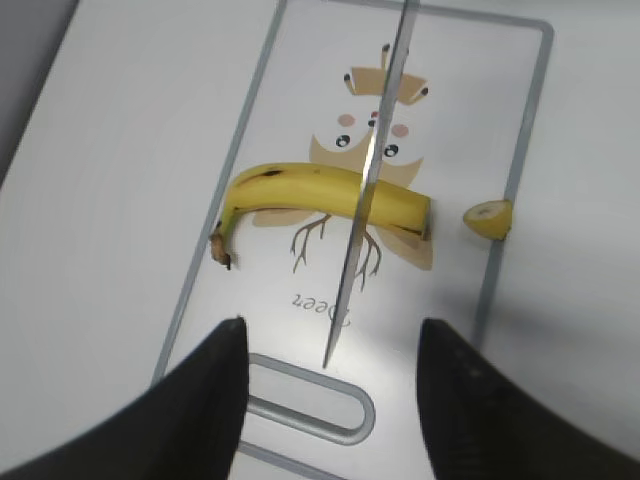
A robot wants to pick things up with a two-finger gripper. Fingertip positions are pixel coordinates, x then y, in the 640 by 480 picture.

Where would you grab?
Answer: [[305, 243], [346, 146]]

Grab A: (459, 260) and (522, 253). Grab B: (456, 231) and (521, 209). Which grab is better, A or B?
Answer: B

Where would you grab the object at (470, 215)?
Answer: [[484, 187], [493, 258]]

